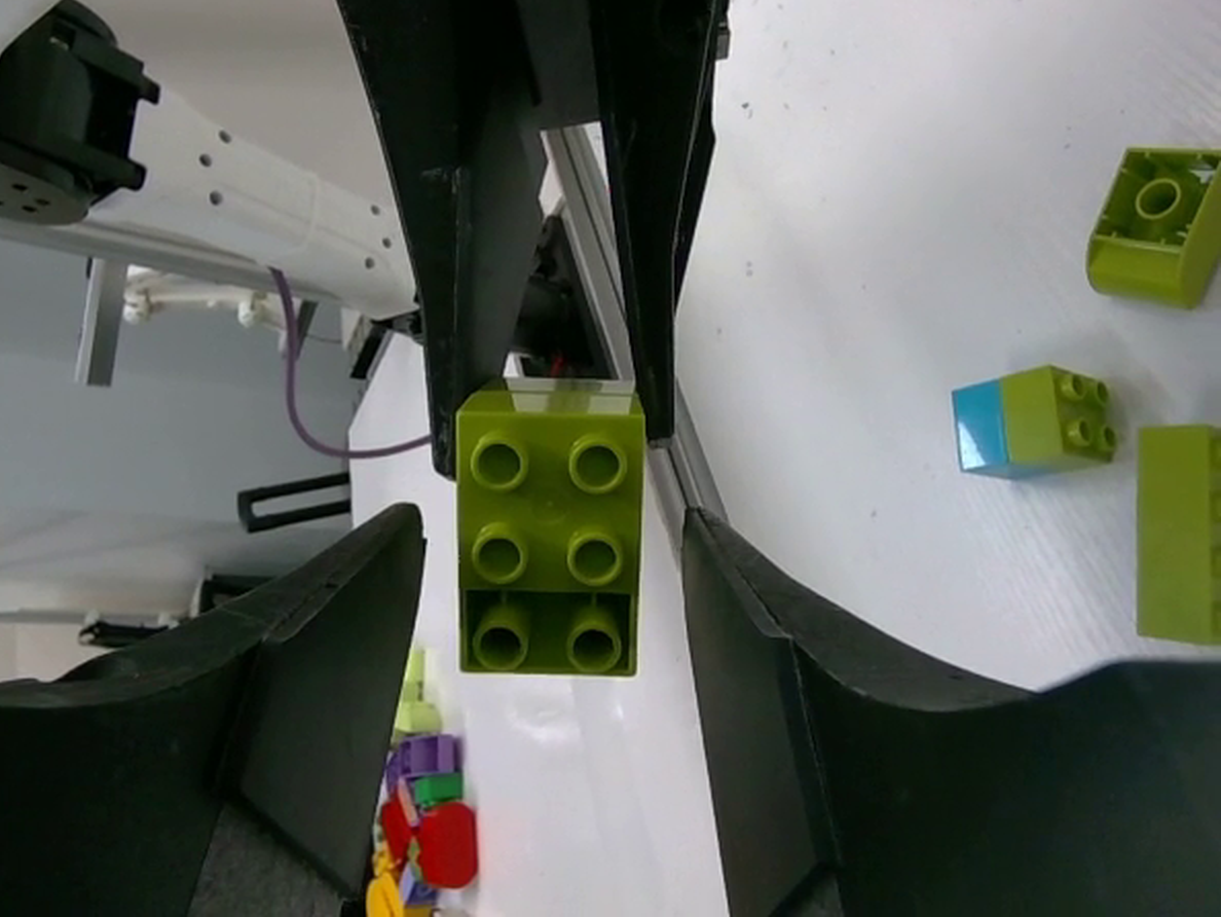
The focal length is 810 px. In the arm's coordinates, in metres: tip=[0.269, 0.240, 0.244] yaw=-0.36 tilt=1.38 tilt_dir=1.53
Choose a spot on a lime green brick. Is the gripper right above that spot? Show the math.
Lime green brick: at (1176, 455)
Going straight down, the gripper lands at: (549, 521)
Gap right in the picture: about 0.027 m
Gap up in the picture: about 0.037 m
Picture right, in the arm's axes = (cos(yaw), sin(yaw)) = (cos(-0.36), sin(-0.36)) = (0.936, -0.352)
Picture up, in the arm's axes = (-sin(yaw), cos(yaw)) = (0.352, 0.936)
Move = gap right * picture right + gap up * picture up = 0.027 * (0.936, -0.352) + 0.037 * (0.352, 0.936) = (0.038, 0.025) m
Goal = tip + move = (0.269, 0.240) + (0.038, 0.025) = (0.307, 0.265) m
Length of the move = sqrt(0.038^2 + 0.025^2) = 0.045 m
Lined up (within 0.02 m)? 0.045 >= 0.02, so no
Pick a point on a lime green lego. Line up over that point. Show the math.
Lime green lego: at (551, 449)
Going straight down, the gripper lands at: (549, 521)
Gap right in the picture: about 0.015 m
Gap up in the picture: about 0.008 m
Picture right, in the arm's axes = (cos(yaw), sin(yaw)) = (cos(-0.36), sin(-0.36)) = (0.936, -0.352)
Picture up, in the arm's axes = (-sin(yaw), cos(yaw)) = (0.352, 0.936)
Move = gap right * picture right + gap up * picture up = 0.015 * (0.936, -0.352) + 0.008 * (0.352, 0.936) = (0.017, 0.002) m
Goal = tip + move = (0.269, 0.240) + (0.017, 0.002) = (0.286, 0.242) m
Length of the move = sqrt(0.017^2 + 0.002^2) = 0.017 m
Lined up already (within 0.02 m)? 0.017 < 0.02, so yes
